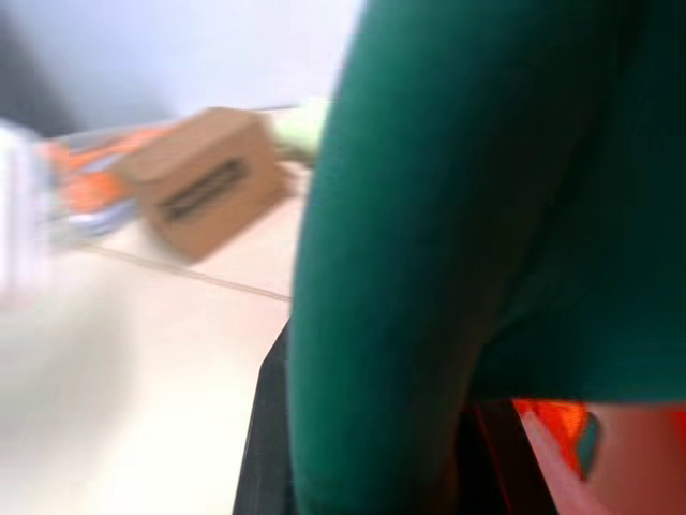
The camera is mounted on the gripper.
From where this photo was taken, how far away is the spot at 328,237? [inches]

I'd estimate 2.2 in.

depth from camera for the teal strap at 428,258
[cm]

Roughly 5.3 cm.

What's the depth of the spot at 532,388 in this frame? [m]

Maybe 0.066 m.

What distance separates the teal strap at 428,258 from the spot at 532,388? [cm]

Around 3.2 cm.

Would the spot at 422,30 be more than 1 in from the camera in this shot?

yes

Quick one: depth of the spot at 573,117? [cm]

Close to 5.1 cm.

